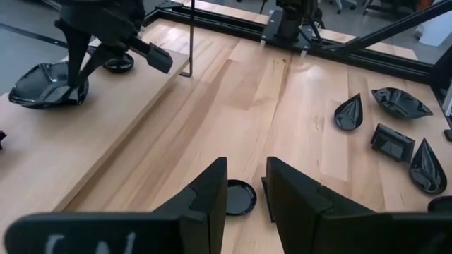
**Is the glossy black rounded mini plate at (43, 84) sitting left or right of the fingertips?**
left

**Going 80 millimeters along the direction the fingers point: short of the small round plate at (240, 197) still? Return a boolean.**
true

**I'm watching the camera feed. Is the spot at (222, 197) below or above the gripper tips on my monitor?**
below

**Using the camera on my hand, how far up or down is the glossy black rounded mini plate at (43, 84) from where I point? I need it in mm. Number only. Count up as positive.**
6

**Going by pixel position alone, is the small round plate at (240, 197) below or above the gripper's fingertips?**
below

